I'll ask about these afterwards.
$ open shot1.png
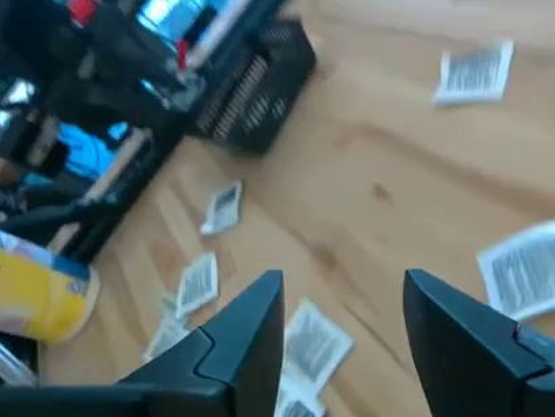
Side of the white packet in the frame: right.
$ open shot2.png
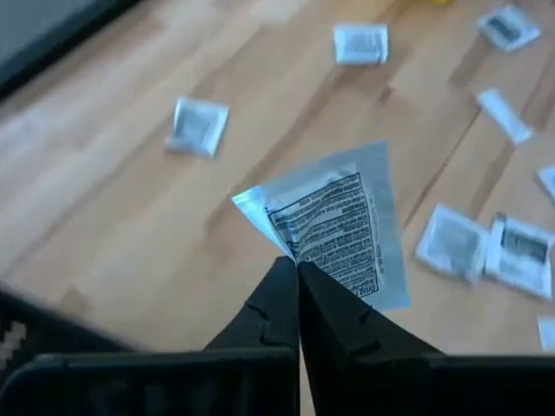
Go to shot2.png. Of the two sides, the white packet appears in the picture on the right.
